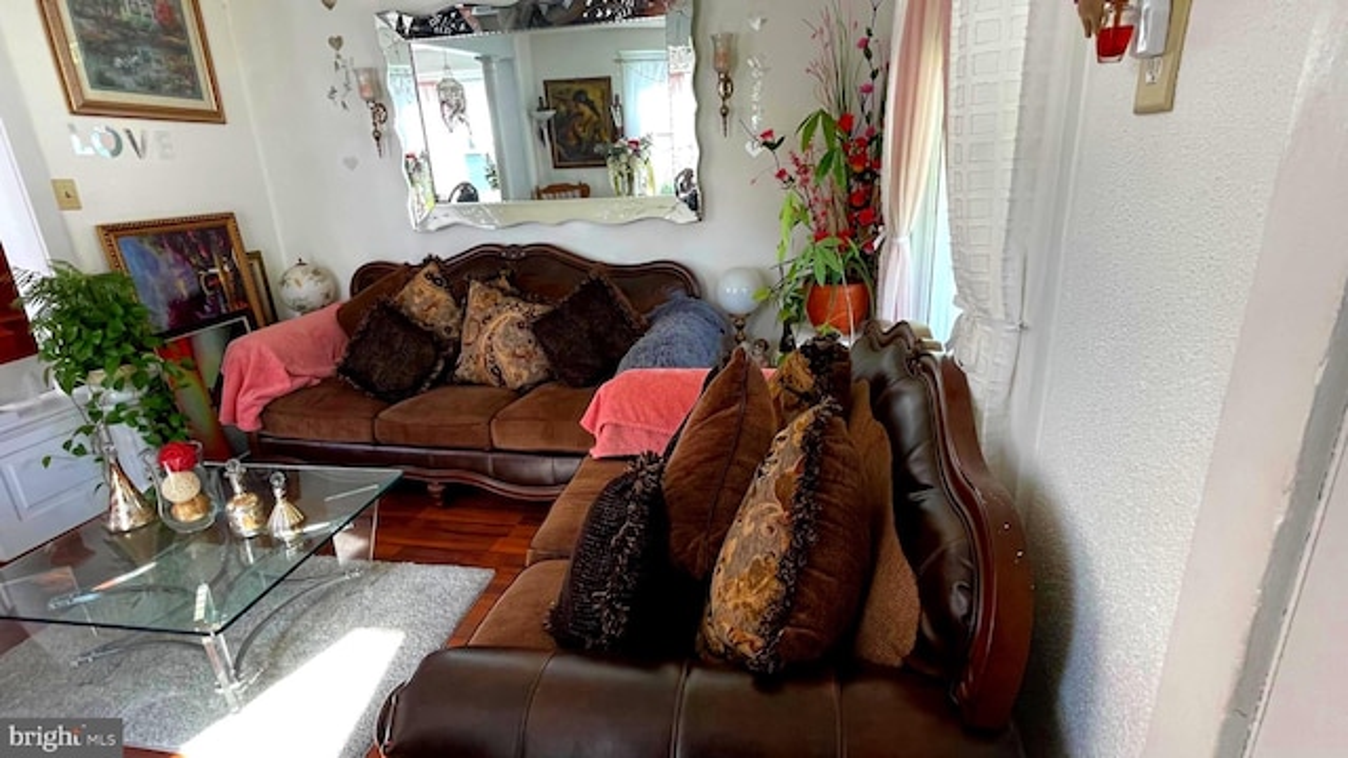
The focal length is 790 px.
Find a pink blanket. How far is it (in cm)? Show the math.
Position in the image: (641, 409)
Opposite edges: (590, 432), (769, 369)
Span in the image = sqrt((769 - 590)**2 + (432 - 369)**2) = 190 px
Actual span ~ 61.0 cm
Distance from the camera = focal length * actual span / span in the image = 790 * 61.0 / 190 = 253.6 cm
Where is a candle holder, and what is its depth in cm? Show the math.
Position in the image: (723, 74)
Opposite edges: (723, 32), (725, 135)
Span in the image = sqrt((725 - 723)**2 + (135 - 32)**2) = 103 px
Actual span ~ 42.5 cm
Distance from the camera = focal length * actual span / span in the image = 790 * 42.5 / 103 = 326.0 cm
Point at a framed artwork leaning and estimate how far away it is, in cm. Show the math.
Position in the image: (186, 270)
Opposite edges: (97, 230), (262, 306)
Span in the image = sqrt((262 - 97)**2 + (306 - 230)**2) = 182 px
Actual span ~ 79.1 cm
Distance from the camera = focal length * actual span / span in the image = 790 * 79.1 / 182 = 343.3 cm
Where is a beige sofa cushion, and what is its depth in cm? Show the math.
Position in the image: (445, 417)
Opposite edges: (375, 430), (517, 396)
Span in the image = sqrt((517 - 375)**2 + (430 - 396)**2) = 146 px
Actual span ~ 56.6 cm
Distance from the camera = focal length * actual span / span in the image = 790 * 56.6 / 146 = 306.3 cm
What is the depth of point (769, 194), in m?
3.465
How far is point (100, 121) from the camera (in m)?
3.132
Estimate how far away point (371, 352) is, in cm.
328.4
